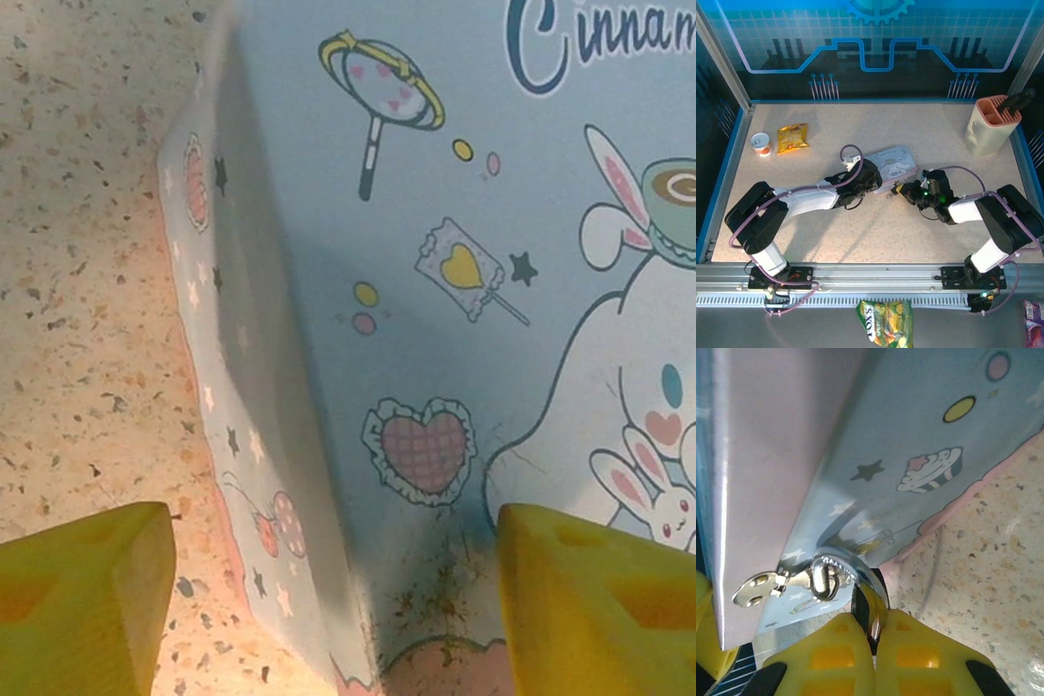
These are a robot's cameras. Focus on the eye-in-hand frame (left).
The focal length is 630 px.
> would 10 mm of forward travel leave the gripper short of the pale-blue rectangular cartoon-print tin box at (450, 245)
Yes.
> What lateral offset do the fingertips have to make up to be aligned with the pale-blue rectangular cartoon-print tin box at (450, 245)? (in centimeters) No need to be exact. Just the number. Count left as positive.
-2
